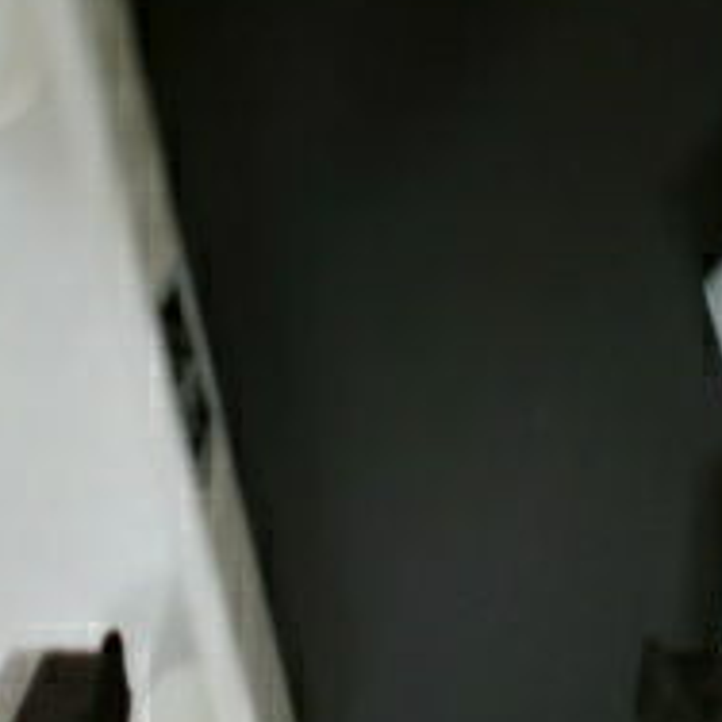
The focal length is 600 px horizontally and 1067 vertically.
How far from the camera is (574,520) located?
0.537 ft

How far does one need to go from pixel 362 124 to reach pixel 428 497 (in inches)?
2.22

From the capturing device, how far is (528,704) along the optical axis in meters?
0.17

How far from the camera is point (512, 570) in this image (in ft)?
0.54

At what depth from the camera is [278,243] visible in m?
0.14

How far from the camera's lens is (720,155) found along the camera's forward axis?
151 mm

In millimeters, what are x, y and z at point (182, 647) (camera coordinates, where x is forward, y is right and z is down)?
(156, -46, 42)

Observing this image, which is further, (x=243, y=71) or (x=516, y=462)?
(x=516, y=462)

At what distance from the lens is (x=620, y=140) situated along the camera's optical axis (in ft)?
0.49

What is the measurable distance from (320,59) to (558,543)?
3.71 inches

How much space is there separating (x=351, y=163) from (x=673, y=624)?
4.54 inches

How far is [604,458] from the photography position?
0.16 metres

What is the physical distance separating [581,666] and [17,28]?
0.549 ft

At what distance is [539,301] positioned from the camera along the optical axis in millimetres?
153

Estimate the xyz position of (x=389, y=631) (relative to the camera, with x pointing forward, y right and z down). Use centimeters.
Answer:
(16.4, 0.8, 4.1)

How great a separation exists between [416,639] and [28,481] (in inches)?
3.98

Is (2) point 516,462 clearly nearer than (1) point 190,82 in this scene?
No

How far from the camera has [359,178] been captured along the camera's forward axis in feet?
0.47

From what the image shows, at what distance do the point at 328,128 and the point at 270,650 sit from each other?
7.8cm

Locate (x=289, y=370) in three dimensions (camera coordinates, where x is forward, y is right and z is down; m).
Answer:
(0.150, -0.018, 0.001)
